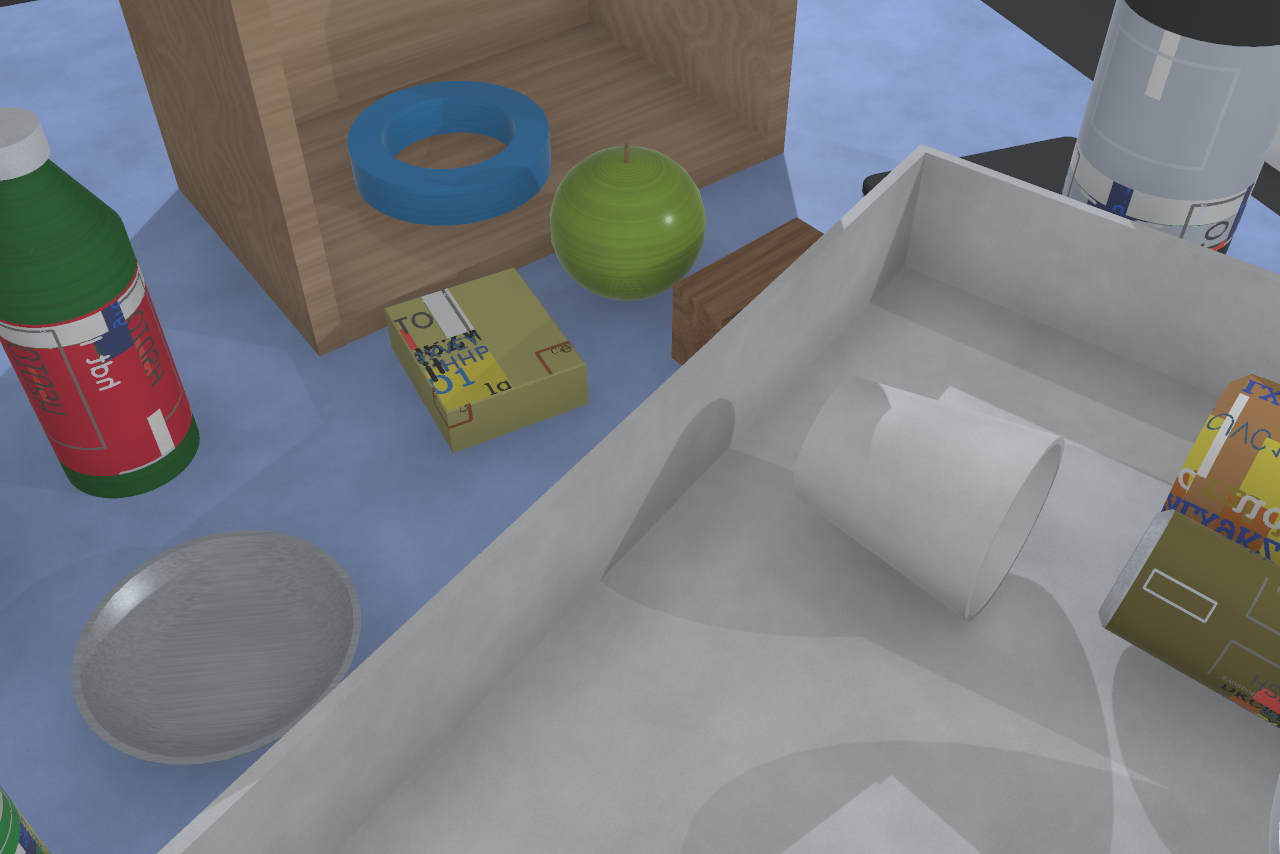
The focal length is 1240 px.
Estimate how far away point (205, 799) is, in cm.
45.6
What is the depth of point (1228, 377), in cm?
59.2
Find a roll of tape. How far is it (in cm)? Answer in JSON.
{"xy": [455, 186], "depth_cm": 66.7}
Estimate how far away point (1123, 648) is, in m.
0.498
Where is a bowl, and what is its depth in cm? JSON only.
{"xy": [216, 647], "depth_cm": 49.9}
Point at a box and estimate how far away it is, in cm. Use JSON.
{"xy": [486, 358], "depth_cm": 58.6}
